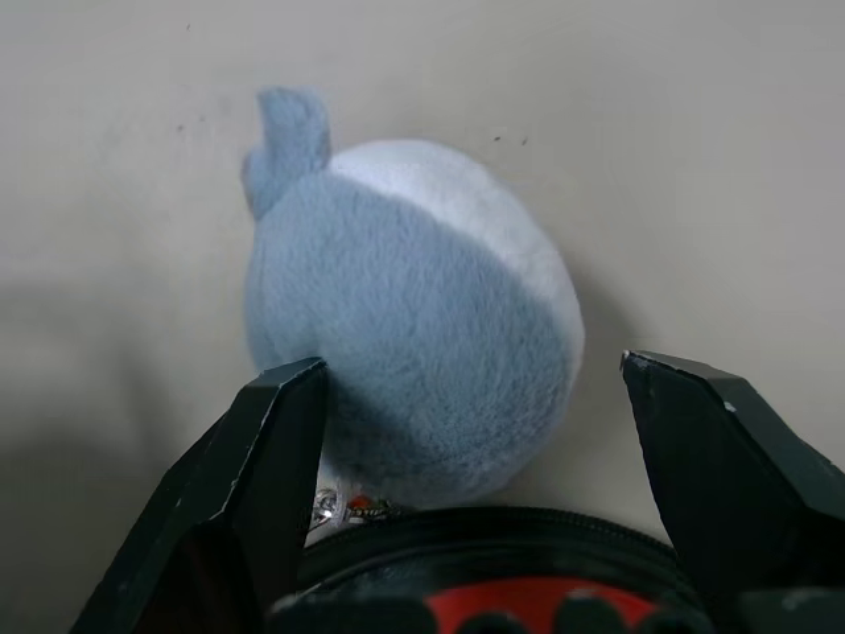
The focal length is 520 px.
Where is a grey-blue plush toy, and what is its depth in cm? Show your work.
Pixel: (400, 267)
Endpoints: (251, 260), (572, 383)
Span in the image = √((572 - 251)² + (383 - 260)²) = 344 px
Real span ≈ 6.5 cm
Depth = focal length · real span / span in the image = 520 · 6.5 / 344 = 9.8 cm
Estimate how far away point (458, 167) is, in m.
0.10
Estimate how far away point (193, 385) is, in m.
0.15
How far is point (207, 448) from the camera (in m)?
0.07
